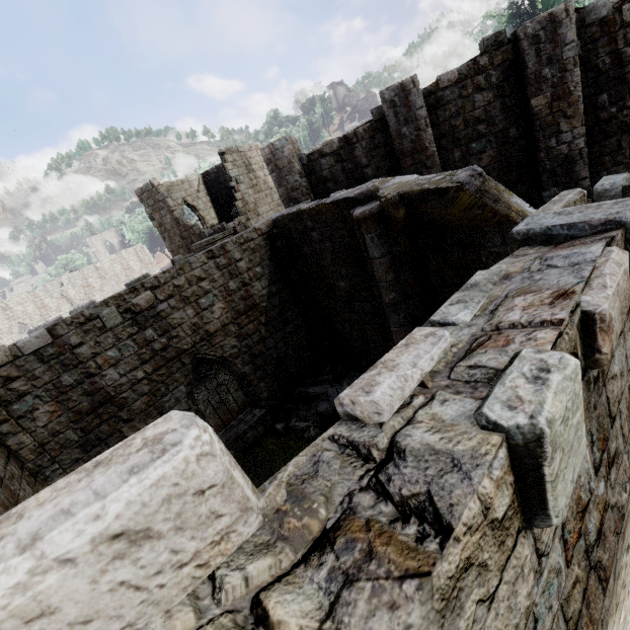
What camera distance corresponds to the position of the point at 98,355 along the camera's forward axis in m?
8.34

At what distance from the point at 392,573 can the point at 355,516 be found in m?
0.20

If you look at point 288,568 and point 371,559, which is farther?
point 288,568

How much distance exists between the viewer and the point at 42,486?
7310 mm

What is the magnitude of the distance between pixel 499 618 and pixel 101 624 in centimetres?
114

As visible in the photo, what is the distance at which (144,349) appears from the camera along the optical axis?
8.99 m

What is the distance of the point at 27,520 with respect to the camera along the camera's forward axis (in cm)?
72

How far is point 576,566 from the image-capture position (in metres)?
1.68

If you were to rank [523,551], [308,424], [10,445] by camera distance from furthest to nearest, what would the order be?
[308,424] > [10,445] > [523,551]

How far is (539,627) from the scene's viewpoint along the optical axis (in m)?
1.33

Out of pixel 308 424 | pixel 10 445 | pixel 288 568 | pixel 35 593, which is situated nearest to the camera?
pixel 35 593

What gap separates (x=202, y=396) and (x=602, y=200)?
15871 mm

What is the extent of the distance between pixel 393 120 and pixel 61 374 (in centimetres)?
1284

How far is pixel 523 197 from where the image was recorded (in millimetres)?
12016

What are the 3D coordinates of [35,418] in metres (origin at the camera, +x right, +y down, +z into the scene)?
(-6.63, 2.46, 7.62)

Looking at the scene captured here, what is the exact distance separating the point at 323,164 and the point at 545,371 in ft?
44.9

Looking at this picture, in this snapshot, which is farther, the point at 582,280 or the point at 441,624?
the point at 582,280

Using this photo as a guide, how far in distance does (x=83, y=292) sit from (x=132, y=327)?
38.5 m

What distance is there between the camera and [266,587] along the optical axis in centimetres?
86

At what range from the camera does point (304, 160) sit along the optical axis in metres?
13.4

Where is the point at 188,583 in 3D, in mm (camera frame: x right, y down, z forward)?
(-331, 704, 842)

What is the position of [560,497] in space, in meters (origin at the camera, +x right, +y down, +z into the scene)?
(0.81, 0.60, 1.07)

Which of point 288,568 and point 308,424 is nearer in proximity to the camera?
point 288,568
